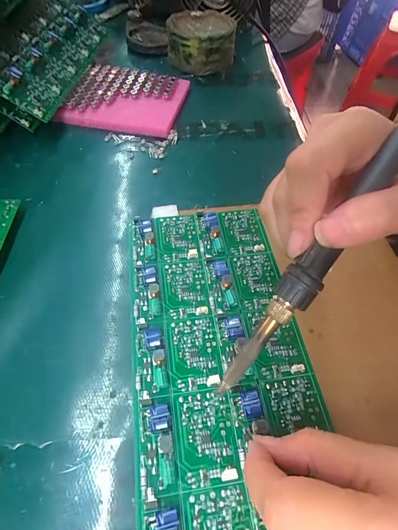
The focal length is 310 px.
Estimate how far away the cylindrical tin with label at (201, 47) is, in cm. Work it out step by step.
Edges: (165, 28), (236, 28)
Real size ≈ 9.4 cm
Size in the image = 236 - 165 = 71 px
Distance = focal length · real size / size in the image = 310 · 9.4 / 71 = 41.0 cm
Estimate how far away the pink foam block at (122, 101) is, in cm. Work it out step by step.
Edges: (54, 120), (189, 82)
Real size ≈ 16.0 cm
Size in the image = √((189 - 54)² + (120 - 82)²) = 140 px
Distance = focal length · real size / size in the image = 310 · 16.0 / 140 = 35.4 cm
